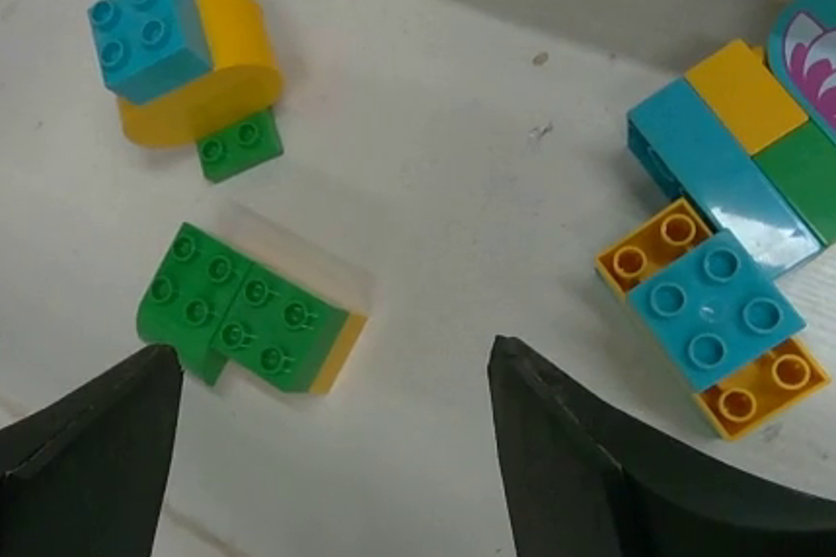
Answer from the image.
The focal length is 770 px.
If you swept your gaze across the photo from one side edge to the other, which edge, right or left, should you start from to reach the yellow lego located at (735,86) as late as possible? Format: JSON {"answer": "left"}
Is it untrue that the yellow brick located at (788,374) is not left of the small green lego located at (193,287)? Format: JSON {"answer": "no"}
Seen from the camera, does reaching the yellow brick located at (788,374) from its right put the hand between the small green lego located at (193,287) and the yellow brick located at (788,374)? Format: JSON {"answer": "no"}
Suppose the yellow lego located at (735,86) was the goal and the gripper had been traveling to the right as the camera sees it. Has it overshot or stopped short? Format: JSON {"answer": "stopped short"}
